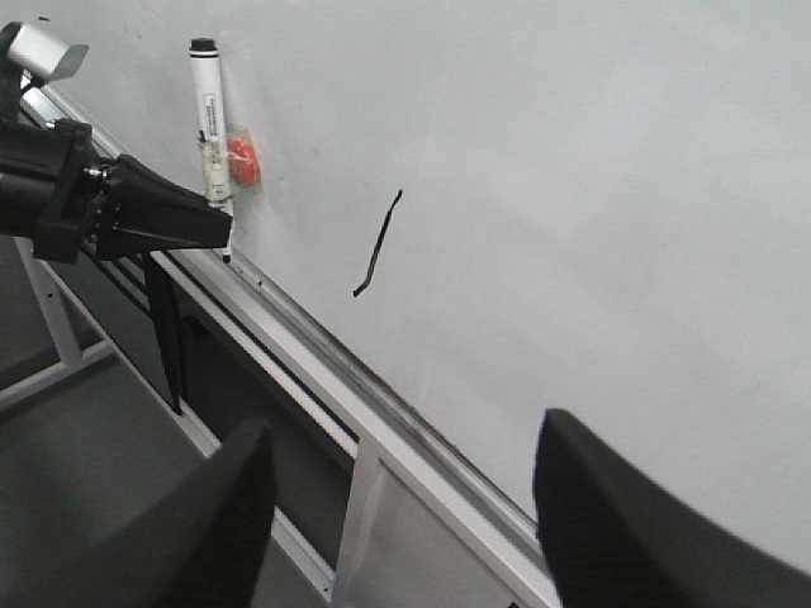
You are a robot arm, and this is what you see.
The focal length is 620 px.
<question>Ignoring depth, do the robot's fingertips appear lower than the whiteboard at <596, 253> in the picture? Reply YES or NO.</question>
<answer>YES.</answer>
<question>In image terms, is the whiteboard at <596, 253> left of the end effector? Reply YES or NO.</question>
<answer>NO.</answer>
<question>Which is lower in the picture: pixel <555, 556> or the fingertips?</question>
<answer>Pixel <555, 556>.</answer>
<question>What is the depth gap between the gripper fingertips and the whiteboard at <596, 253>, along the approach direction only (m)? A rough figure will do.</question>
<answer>0.12 m.</answer>
